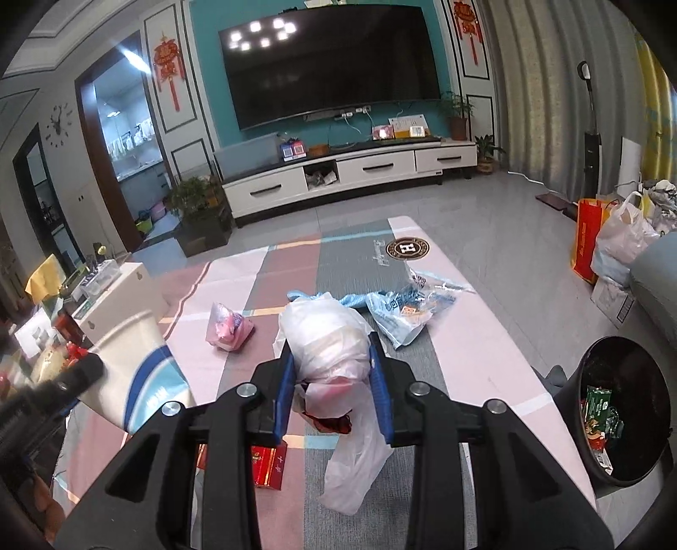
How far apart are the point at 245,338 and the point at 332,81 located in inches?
78.61

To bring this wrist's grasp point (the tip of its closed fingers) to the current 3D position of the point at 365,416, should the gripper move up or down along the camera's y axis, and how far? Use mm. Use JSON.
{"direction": "down", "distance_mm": 35}

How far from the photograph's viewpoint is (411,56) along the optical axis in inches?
58.92

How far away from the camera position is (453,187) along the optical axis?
182.7 centimetres

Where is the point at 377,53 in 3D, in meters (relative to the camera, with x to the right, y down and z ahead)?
(0.324, -1.738, 1.475)

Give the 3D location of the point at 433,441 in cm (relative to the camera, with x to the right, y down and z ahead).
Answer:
(2.5, 4.2, 5.3)

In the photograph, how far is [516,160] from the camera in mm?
1917

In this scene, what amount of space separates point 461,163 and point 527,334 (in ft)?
5.38

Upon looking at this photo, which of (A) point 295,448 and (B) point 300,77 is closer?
(A) point 295,448

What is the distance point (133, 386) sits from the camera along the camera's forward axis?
12.6cm

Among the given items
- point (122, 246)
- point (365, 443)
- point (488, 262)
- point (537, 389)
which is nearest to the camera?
point (365, 443)

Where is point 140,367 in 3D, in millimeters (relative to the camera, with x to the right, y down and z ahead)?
(-135, 64, 134)

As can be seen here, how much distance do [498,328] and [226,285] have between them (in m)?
0.47

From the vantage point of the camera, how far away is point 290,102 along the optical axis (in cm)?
164.9

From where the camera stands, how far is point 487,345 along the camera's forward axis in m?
0.27

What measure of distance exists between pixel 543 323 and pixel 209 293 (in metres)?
1.02

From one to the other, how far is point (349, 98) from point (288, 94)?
46.6cm

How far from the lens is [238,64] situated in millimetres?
1401

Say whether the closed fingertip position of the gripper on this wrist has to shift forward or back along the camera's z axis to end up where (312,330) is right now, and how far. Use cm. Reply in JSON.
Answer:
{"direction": "back", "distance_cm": 2.6}

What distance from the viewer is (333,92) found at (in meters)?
1.64

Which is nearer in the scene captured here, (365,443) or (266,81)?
(365,443)

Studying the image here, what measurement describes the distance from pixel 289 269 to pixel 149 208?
351.3 centimetres

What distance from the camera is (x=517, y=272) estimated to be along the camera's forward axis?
932 mm

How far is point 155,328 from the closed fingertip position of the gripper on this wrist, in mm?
138

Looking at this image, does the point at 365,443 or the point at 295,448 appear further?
the point at 295,448

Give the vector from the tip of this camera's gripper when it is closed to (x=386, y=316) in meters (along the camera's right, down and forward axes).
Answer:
(0.059, 0.013, 0.173)

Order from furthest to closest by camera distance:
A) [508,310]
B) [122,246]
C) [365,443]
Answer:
[122,246] → [508,310] → [365,443]
